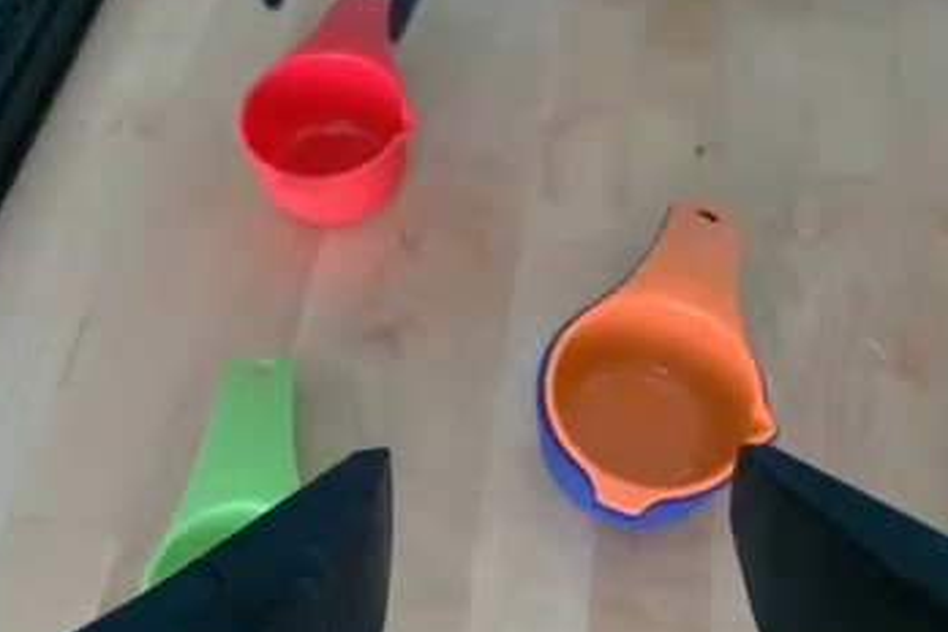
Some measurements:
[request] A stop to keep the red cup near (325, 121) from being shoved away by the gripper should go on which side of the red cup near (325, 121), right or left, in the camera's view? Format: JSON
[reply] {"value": "left"}
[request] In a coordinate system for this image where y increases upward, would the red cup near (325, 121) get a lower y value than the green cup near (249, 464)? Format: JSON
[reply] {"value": "no"}
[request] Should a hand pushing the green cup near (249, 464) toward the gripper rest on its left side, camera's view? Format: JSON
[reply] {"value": "yes"}
